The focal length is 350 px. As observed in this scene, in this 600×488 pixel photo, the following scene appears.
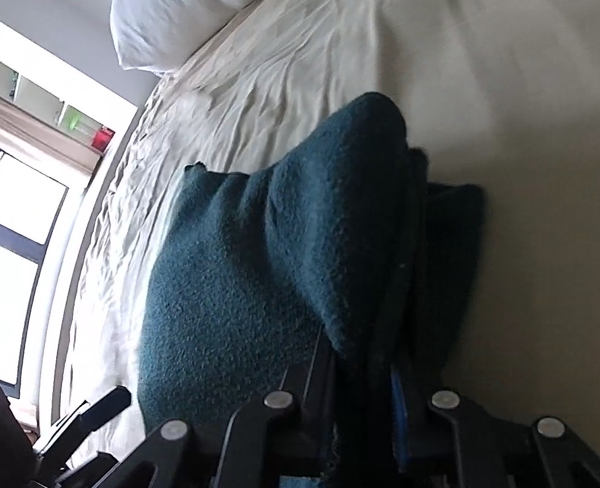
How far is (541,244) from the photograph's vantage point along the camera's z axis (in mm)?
121

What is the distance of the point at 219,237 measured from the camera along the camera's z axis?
174 mm

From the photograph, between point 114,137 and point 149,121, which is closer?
point 149,121

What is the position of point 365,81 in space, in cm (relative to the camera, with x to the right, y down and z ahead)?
(4.9, -13.0, 25.5)

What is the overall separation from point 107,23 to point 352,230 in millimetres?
2503

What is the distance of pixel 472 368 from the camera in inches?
4.86

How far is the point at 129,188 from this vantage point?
720 millimetres

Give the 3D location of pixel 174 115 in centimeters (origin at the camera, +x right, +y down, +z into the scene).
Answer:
(-29.4, -28.7, 72.3)

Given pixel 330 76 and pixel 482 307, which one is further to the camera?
pixel 330 76

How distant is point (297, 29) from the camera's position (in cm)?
44.0

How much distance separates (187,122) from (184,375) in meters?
0.554

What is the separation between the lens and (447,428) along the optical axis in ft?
0.216

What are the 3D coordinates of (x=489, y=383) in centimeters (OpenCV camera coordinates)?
(7.3, 5.6, 11.6)

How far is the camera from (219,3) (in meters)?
0.791

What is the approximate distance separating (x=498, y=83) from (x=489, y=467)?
19.6cm

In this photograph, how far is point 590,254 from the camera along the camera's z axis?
4.04 inches

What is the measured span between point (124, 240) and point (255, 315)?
542mm

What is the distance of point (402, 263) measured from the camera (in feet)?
0.366

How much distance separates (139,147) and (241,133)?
0.633m

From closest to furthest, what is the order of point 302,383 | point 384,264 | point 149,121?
point 302,383 → point 384,264 → point 149,121

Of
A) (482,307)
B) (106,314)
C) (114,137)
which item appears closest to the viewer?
(482,307)

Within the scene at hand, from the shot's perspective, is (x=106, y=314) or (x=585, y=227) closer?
(x=585, y=227)

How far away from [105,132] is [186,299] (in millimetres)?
2458
